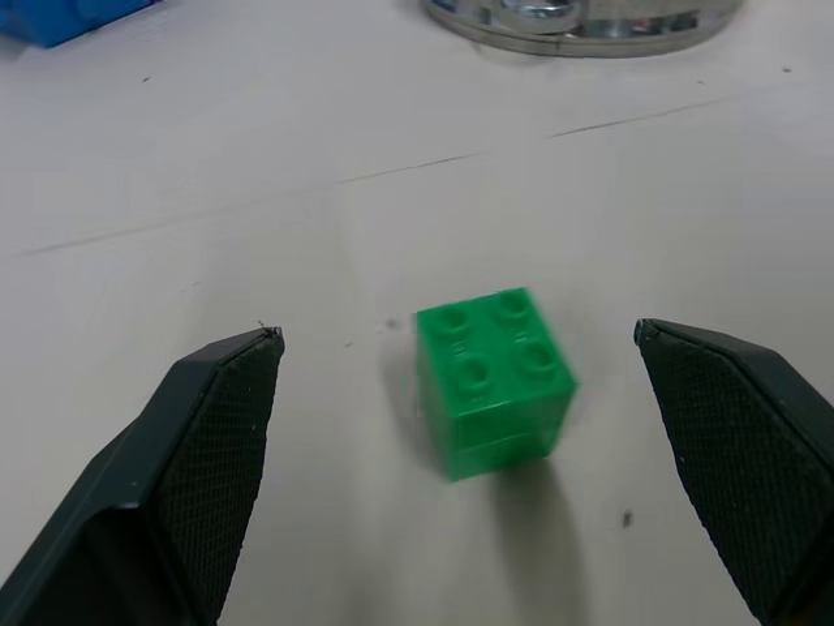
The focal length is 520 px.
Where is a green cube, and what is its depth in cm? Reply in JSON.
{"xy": [493, 382], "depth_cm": 11.8}
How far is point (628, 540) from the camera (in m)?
0.124
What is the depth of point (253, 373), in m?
0.086
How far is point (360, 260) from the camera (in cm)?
19.6
